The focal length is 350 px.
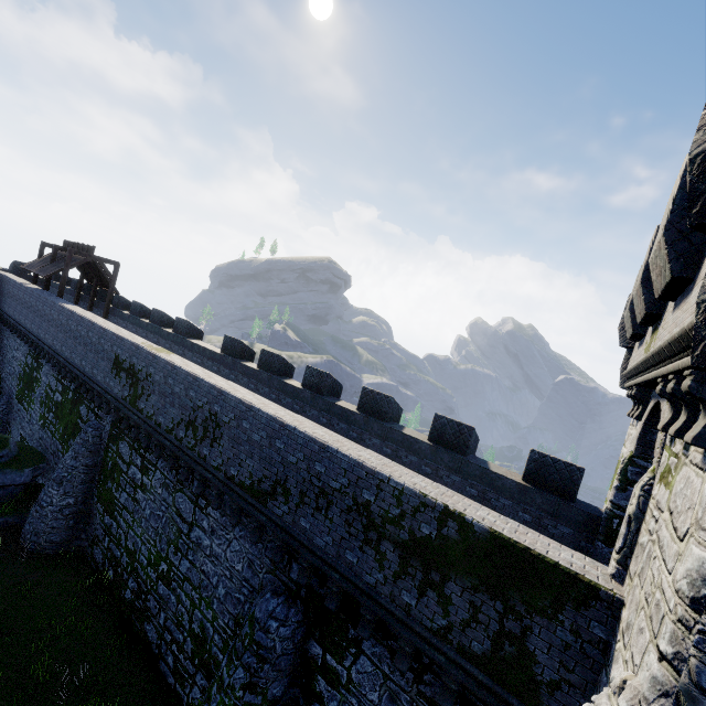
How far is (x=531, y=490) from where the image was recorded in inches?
384

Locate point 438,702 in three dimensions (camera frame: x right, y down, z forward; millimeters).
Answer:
(1707, 6970, 7047)

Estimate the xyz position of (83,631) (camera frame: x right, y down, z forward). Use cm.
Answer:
(-983, 1015, 1287)

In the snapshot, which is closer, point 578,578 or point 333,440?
point 578,578

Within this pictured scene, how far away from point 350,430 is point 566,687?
871 centimetres

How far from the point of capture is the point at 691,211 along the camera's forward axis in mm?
3527

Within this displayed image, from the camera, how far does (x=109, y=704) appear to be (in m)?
10.9

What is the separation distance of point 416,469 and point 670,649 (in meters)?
8.30

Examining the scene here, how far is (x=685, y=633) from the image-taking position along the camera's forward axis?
336 centimetres

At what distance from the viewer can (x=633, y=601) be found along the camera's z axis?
4.96m

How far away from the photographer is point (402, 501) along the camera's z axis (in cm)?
761

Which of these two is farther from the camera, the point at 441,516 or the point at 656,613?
the point at 441,516

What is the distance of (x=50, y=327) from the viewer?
68.5 feet

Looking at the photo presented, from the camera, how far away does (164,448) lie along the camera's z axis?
1373 centimetres

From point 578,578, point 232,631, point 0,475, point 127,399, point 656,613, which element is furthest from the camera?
point 0,475

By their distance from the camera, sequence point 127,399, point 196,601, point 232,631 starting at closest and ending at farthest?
point 232,631 → point 196,601 → point 127,399

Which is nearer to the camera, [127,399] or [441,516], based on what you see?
[441,516]

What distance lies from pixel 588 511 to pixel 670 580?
5.99 meters

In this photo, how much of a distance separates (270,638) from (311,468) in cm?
434

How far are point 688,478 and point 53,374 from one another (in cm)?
2773

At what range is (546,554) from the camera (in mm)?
6172

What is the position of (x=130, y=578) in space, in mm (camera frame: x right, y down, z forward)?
(-8870, 9002, 14086)

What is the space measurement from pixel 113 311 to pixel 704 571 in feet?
101
